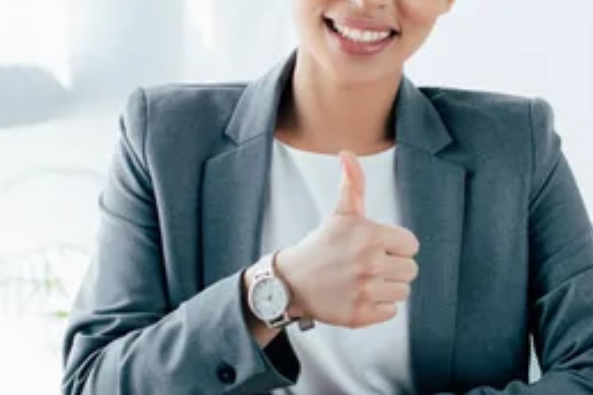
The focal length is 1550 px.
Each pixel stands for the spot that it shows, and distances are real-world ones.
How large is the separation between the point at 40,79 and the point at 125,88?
0.19m

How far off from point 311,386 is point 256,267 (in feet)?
1.04

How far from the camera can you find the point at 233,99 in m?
1.91

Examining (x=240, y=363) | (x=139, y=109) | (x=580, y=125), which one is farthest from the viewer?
(x=580, y=125)

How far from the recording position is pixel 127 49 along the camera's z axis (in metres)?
3.47

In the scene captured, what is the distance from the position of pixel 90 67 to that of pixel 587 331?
1.98 metres

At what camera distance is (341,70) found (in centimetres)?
182

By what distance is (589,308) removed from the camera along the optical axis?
177cm

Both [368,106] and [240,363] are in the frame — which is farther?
[368,106]

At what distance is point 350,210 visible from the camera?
1538 mm

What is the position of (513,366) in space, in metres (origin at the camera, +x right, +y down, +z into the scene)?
(0.26, 0.20, 1.84)

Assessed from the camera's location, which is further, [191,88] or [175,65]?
[175,65]

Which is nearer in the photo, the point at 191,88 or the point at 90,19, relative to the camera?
the point at 191,88

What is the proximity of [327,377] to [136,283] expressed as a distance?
252mm

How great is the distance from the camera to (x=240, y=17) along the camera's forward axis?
3.41 m

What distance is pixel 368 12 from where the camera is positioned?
5.86 ft

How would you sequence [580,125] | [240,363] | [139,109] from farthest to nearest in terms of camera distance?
[580,125]
[139,109]
[240,363]

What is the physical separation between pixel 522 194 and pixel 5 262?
1990 mm

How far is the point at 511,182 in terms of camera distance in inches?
72.9

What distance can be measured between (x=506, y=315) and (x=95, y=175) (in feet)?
6.08

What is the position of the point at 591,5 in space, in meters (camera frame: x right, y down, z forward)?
(0.64, -0.42, 3.34)

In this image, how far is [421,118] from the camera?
188cm

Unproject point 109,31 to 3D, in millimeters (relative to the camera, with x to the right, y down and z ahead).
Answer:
(-418, -372, 3475)
